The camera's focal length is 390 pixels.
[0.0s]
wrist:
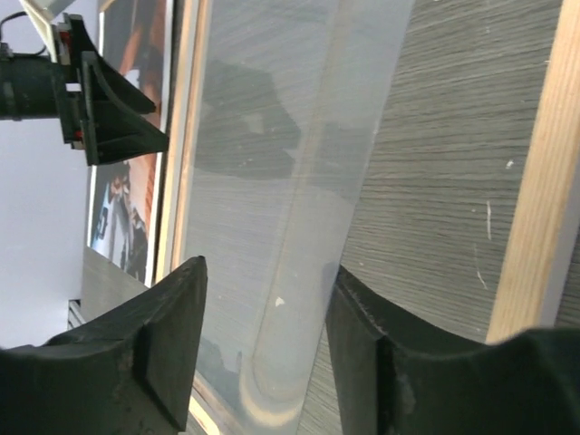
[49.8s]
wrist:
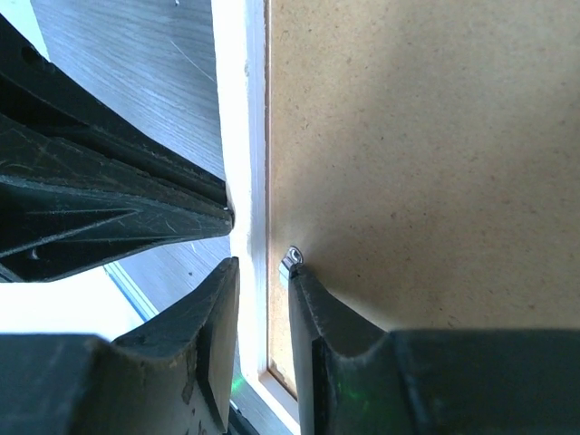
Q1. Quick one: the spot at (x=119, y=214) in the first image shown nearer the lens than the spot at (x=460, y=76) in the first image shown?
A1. No.

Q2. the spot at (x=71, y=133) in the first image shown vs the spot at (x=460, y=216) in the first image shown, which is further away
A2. The spot at (x=71, y=133) in the first image shown.

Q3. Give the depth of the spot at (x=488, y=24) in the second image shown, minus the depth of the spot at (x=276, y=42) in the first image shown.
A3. -218 millimetres.

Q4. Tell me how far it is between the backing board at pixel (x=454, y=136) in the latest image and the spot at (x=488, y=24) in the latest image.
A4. 21 millimetres.

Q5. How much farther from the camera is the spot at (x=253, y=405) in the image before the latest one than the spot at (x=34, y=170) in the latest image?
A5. 192 millimetres.

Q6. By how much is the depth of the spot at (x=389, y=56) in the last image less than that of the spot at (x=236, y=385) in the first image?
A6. 224 millimetres.

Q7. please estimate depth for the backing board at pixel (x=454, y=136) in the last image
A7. 83 millimetres.

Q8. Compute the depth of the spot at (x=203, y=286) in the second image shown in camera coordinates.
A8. 113 millimetres.

